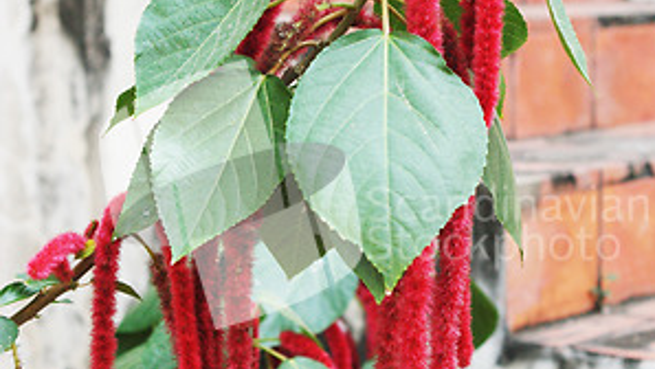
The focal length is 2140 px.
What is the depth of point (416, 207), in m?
1.461
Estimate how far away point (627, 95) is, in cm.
342.8
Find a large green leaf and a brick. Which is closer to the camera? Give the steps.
Large green leaf: pixel (385, 143), depth ≈ 147.7 cm
Brick: pixel (554, 260), depth ≈ 263.5 cm
Comparison: 147.7 < 263.5
Closer: large green leaf
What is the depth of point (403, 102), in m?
1.491
